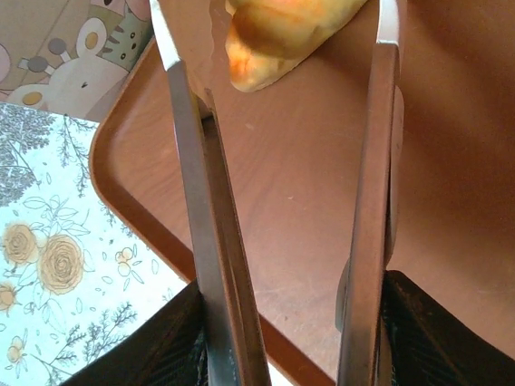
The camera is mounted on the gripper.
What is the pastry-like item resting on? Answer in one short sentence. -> It is resting on a brown tray.
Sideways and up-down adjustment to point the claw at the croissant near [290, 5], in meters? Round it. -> left: 0.00 and up: 0.07
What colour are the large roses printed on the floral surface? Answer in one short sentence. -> The large roses are beige.
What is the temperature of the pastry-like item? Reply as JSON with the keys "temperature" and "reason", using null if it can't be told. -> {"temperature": null, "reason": "A photo can't show how warm or cold the item is."}
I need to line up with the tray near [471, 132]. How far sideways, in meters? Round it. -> right: 0.08
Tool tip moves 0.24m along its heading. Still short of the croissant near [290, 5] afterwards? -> no
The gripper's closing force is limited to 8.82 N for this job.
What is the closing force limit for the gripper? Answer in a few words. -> 8.82 N
